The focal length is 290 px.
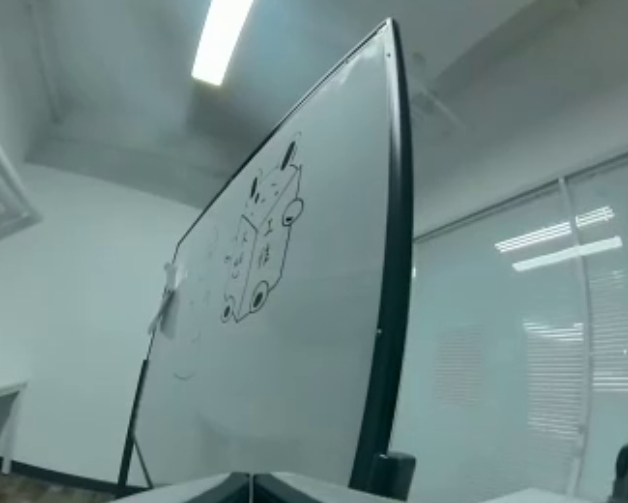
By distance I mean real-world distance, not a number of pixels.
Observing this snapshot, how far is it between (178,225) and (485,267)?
232.9 cm

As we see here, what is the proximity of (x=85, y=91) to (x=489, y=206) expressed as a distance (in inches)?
134.91

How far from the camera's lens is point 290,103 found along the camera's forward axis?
2646 millimetres

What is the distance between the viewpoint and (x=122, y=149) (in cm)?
244.6

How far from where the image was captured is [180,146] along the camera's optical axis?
2757mm

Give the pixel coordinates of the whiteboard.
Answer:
(290, 289)

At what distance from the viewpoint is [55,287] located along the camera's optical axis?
169.2 centimetres

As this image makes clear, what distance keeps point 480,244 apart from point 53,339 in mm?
3088

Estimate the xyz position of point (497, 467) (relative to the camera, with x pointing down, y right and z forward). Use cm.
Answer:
(100.0, 100.6, 115.1)

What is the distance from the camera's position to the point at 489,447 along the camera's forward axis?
1240mm

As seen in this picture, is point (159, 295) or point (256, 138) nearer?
point (159, 295)

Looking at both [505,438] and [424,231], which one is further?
[424,231]

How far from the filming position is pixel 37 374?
1.403 meters

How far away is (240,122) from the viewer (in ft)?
9.305

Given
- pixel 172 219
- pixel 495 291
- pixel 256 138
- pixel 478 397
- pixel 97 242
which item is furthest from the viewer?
pixel 256 138

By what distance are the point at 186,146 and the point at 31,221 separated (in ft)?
5.282

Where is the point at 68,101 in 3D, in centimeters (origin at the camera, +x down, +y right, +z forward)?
(-166.5, -225.5, 224.2)

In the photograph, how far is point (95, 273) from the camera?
6.215ft
